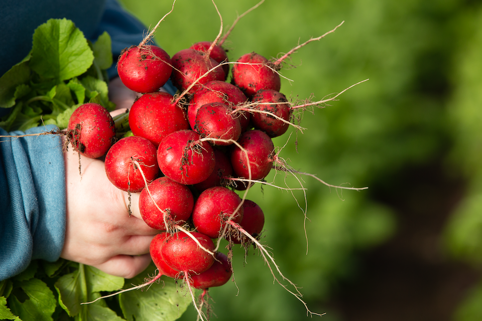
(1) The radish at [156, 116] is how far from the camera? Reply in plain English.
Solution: I'd say 11.4 inches.
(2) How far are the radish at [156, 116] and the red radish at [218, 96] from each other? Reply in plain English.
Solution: Around 1.4 inches, point to point.
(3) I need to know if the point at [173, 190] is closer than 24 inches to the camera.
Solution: Yep
